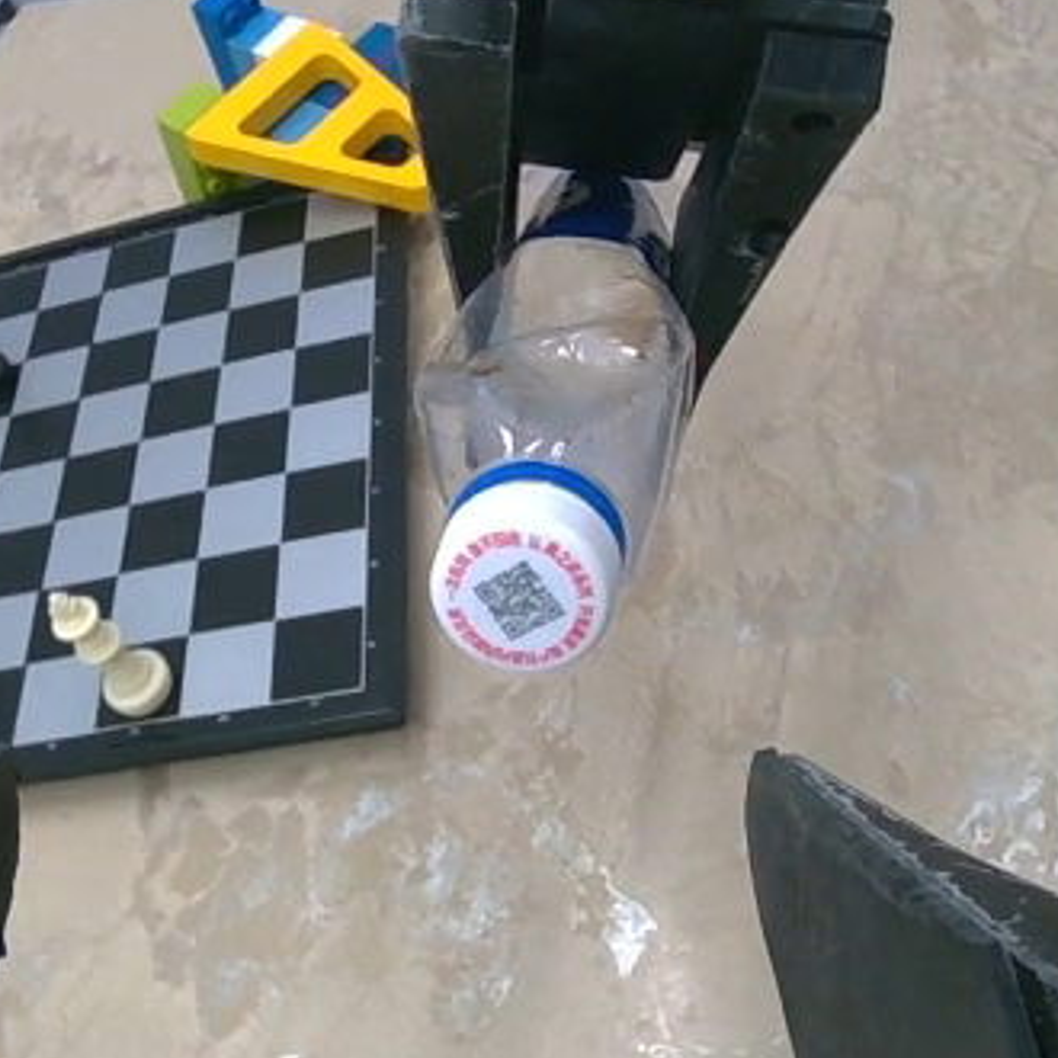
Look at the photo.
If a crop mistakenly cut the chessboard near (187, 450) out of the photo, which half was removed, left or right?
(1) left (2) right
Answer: 1
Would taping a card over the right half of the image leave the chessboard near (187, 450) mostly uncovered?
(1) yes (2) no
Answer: 1
